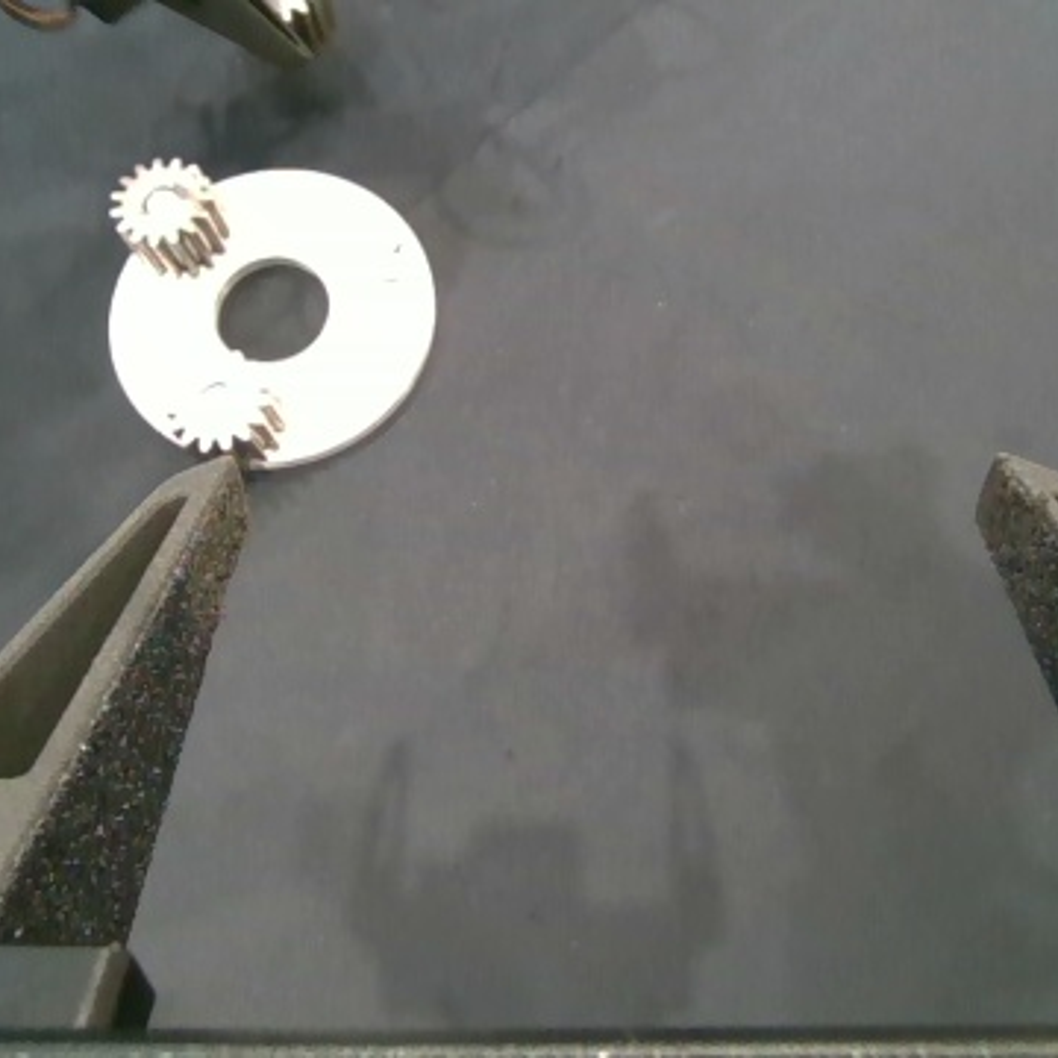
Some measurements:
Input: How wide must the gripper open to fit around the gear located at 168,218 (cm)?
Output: 3.9cm
